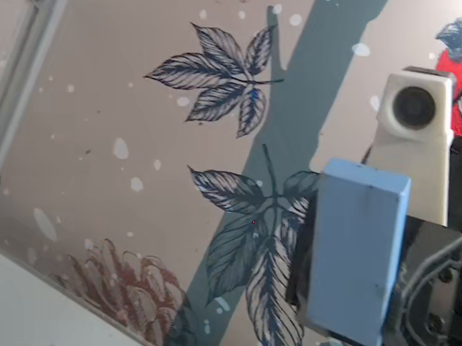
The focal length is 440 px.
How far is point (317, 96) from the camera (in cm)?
65.6
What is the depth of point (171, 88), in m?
0.705
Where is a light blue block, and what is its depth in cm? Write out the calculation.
Position in the image: (362, 194)
Opposite edges: (342, 336), (367, 166)
Apparent span = sqrt((367 - 342)^2 + (336 - 166)^2) = 172 px
Actual span: about 6.2 cm
Depth = focal length * actual span / apparent span = 440 * 6.2 / 172 = 15.9 cm
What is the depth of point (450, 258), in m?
0.202
